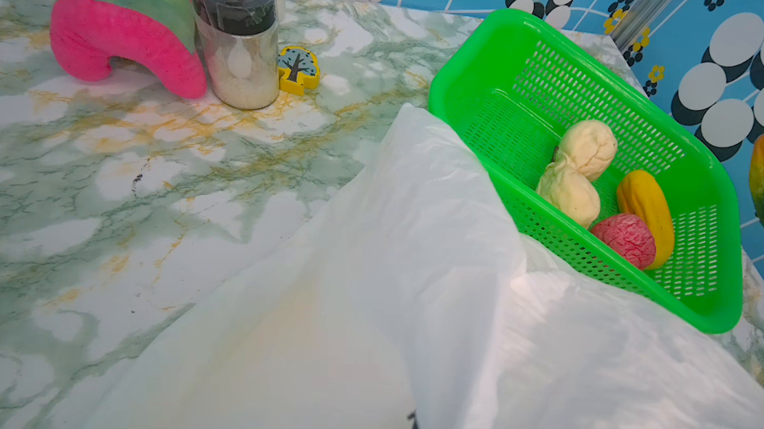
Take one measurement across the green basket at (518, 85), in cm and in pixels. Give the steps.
Real span ~ 37.6 cm
Opposite edges: (448, 62), (741, 282)
Span in the image = sqrt((741 - 448)**2 + (282 - 62)**2) = 366 px
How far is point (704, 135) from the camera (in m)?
0.66
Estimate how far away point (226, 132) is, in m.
0.35
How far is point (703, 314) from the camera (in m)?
0.36
